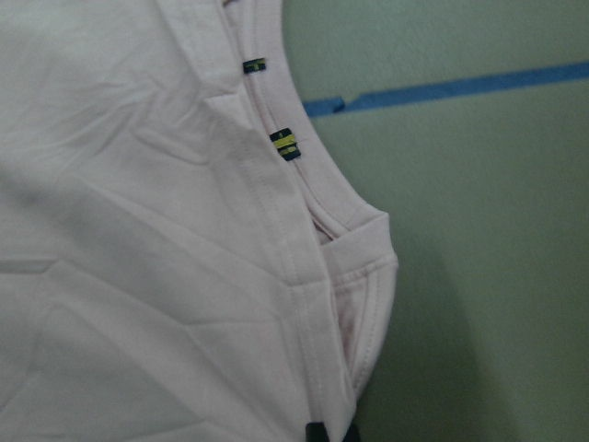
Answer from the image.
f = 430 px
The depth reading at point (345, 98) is 22.5 cm.
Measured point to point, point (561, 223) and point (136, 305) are 21.3 cm apart.
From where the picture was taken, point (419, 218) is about 20.9 cm away.
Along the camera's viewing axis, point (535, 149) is 21.4 cm out.
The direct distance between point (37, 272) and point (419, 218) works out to 20.1 cm.
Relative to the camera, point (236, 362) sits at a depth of 20.5 cm.
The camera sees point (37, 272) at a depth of 22.6 cm.
